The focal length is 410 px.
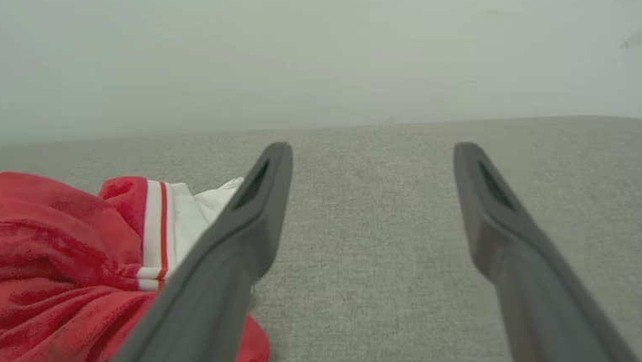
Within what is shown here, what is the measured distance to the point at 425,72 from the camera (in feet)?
1.818

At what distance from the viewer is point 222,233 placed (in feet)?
0.275

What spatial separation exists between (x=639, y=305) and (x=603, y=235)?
0.179 ft

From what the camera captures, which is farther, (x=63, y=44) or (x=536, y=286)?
(x=63, y=44)

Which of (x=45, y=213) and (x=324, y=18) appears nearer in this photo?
(x=45, y=213)

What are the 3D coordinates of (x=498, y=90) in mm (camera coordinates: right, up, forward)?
(257, 131, 558)

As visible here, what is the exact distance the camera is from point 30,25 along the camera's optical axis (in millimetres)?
573

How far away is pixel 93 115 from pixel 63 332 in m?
0.540

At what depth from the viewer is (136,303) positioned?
212 millimetres

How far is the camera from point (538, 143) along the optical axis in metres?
0.366

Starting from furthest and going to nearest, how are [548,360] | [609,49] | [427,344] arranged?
[609,49] > [427,344] > [548,360]

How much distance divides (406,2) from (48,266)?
18.15 inches

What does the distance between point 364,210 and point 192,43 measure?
0.389 m

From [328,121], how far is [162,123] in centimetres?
25.4

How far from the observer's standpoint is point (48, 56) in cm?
59.9

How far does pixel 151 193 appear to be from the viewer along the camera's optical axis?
0.289 meters

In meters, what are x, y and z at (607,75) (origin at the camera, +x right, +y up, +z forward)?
(0.410, 0.148, 0.527)

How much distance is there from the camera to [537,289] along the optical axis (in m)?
0.068

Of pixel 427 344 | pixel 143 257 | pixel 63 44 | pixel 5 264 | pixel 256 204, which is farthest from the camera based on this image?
pixel 63 44

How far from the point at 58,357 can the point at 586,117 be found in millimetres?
478

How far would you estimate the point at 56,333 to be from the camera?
0.640 ft

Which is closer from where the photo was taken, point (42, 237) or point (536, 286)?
point (536, 286)

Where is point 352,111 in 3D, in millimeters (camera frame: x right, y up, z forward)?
(48, 105, 603)
